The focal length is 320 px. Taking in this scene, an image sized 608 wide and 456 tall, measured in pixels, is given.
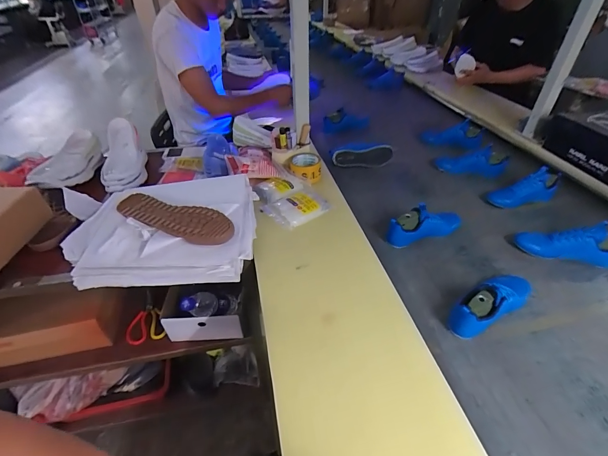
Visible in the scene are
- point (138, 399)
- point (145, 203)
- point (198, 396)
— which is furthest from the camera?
point (198, 396)

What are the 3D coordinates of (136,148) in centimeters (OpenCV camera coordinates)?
(-48.1, -22.9, 92.0)

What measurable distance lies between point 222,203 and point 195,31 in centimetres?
72.8

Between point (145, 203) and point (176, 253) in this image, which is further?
point (145, 203)

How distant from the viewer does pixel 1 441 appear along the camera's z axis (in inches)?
10.60

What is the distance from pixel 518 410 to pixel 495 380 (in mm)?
51

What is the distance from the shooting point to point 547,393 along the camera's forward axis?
54.6 cm

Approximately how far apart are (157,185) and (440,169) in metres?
0.96

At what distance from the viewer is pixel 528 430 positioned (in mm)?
501

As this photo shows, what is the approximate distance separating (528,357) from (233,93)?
4.826 ft

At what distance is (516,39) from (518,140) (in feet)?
3.16

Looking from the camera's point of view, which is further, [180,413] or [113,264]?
[180,413]

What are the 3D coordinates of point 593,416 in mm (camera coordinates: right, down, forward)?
(470, 307, 521)

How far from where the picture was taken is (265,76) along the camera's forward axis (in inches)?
59.00

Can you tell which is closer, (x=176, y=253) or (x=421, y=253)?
(x=176, y=253)

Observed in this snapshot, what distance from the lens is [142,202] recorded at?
0.74 metres

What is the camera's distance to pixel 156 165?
98.6 centimetres

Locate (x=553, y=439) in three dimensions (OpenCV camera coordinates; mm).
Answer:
(381, 324, 490)

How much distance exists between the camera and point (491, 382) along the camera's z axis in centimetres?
55.6

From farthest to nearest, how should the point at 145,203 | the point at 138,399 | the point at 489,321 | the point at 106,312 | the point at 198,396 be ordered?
the point at 198,396, the point at 138,399, the point at 106,312, the point at 145,203, the point at 489,321

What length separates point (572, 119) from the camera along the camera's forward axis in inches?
43.14

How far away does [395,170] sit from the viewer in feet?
3.66

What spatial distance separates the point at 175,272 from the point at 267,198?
0.31 metres
